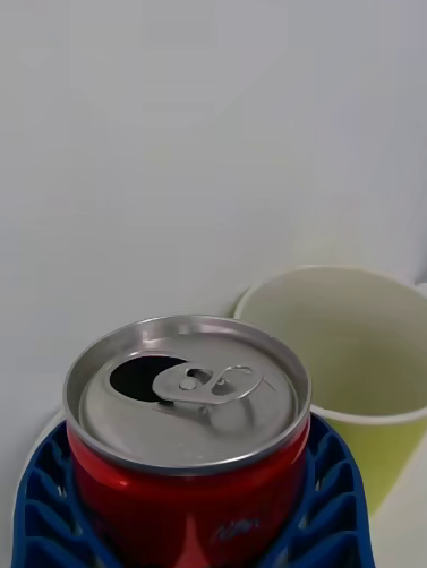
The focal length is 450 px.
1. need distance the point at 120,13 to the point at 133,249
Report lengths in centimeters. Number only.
16.0
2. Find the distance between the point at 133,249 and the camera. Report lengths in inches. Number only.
13.4
